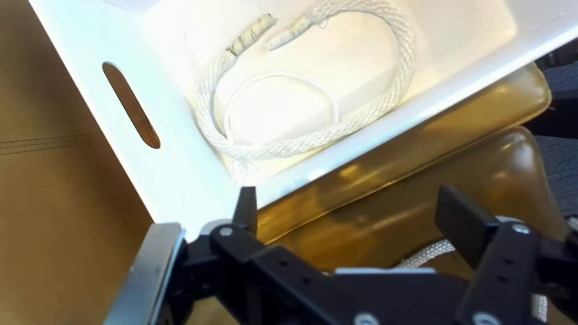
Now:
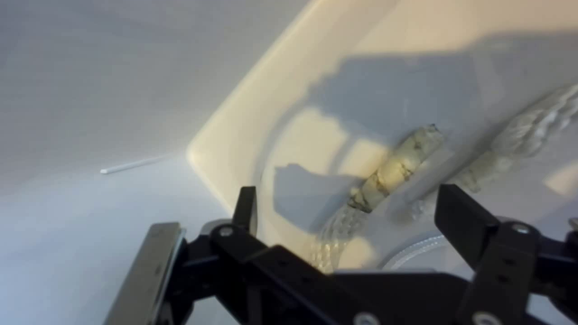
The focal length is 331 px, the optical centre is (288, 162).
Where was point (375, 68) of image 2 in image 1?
out of view
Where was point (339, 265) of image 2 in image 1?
[217, 86]
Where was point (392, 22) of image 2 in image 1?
out of view
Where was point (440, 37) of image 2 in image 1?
out of view
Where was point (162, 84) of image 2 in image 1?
out of view
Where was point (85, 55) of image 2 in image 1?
out of view
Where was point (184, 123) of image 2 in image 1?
out of view
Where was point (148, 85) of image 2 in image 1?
out of view
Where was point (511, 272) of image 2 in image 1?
on the gripper
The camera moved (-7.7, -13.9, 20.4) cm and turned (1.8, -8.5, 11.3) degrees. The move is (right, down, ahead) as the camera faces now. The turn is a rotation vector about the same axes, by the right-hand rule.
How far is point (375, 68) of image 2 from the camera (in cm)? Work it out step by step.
Match in image 1: out of view, so can't triangulate
Depth ≈ 19.5 cm
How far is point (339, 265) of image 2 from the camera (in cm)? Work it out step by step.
Match in image 1: (217, 86)
Lens distortion: small
Corrected for the turn = (217, 86) rotated by (-1.8, 8.5, -11.3) degrees = (255, 109)
Disparity in y = 109 − 265 = -156 px
Pixels from centre = 109 − 162 = -53 px
Depth = (focal length × move down − pixels from centre × move ahead) / disparity = (331 × (-13.9) − (-53) × 20.4) / (-156) = (-4600.9 − (-1081.2)) / (-156) = -3519.7 / (-156) = 22.6 cm
